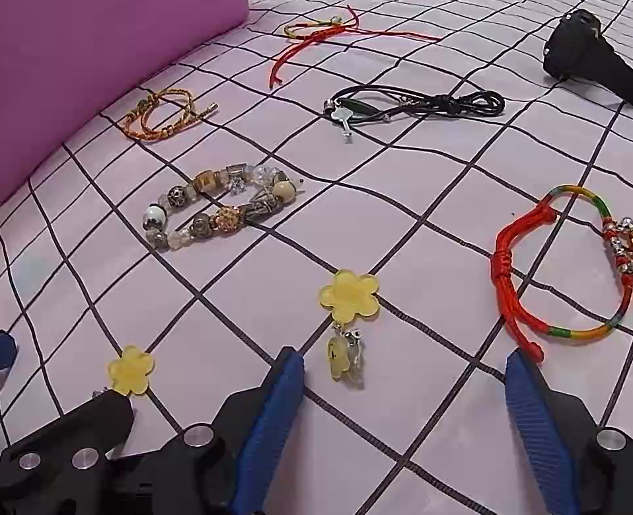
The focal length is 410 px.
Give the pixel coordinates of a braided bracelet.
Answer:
[156,123]

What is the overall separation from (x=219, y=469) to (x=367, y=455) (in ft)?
0.162

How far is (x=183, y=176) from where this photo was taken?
20.8 cm

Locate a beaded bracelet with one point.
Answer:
(228,216)

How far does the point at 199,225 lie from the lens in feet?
0.577

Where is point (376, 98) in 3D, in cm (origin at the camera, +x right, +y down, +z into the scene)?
(3.2, -9.3, 22.3)

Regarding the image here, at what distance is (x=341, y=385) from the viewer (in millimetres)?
121

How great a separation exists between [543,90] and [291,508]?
0.255 m

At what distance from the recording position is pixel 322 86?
9.47 inches

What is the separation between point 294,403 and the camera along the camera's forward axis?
0.364ft

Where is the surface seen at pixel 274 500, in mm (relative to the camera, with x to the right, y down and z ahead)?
(-15, 69, 103)

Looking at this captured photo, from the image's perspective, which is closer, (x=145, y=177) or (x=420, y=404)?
(x=420, y=404)

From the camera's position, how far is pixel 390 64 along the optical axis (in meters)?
0.246

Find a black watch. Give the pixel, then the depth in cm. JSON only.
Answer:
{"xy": [626, 91], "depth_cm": 18.8}

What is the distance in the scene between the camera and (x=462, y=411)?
0.108 m

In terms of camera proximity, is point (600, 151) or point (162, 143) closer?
point (600, 151)

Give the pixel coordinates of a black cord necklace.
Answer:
(414, 104)

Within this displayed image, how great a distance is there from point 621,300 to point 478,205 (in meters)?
0.069

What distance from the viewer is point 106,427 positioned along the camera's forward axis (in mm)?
114

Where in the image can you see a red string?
(328, 32)

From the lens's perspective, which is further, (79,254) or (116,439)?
(79,254)

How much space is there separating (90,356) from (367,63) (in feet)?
0.771
